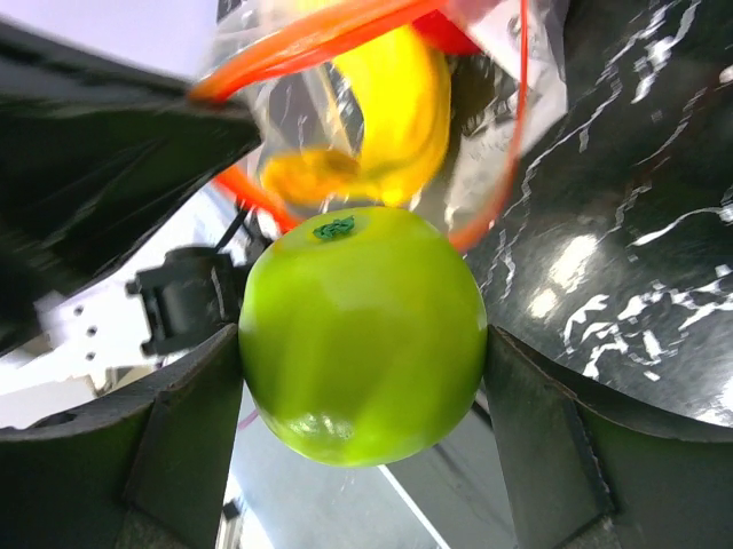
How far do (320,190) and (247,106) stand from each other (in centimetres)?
11.9

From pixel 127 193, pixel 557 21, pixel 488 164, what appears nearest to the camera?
pixel 127 193

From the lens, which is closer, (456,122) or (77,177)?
(77,177)

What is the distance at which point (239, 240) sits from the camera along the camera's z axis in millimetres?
488

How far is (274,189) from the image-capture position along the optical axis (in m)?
0.28

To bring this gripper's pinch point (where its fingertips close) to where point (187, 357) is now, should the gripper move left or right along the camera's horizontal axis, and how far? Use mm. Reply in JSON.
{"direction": "left", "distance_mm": 45}

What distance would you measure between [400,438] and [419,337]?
0.092ft

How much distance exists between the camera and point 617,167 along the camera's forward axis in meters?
0.22

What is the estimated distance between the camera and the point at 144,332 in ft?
1.08

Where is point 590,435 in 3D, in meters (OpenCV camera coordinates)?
(0.036, 0.026, 0.073)

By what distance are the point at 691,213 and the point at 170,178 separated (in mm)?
220

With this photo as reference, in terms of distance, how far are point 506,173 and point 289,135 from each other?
0.773ft

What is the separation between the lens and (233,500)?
71.3cm

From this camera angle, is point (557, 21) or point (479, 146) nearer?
point (557, 21)

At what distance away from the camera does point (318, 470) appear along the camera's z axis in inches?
19.47

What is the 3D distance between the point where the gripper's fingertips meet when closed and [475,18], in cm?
13.3

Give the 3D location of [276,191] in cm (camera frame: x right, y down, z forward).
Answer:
(-5.8, -5.4, 27.5)

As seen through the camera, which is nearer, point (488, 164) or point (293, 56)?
point (293, 56)

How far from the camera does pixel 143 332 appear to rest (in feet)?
1.08

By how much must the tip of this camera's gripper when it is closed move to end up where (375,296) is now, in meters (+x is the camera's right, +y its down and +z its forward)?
(0.003, -0.015, -0.035)

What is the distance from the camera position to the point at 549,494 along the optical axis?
0.297ft

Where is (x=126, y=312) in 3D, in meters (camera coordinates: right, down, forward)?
(-0.180, 0.025, 0.329)

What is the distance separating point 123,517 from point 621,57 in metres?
0.26

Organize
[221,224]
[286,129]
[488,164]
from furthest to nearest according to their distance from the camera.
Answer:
[221,224] → [286,129] → [488,164]

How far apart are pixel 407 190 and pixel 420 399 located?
0.19 m

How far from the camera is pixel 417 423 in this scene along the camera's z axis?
4.63 inches

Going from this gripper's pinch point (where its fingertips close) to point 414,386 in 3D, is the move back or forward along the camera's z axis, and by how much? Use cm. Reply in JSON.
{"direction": "back", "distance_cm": 3.5}
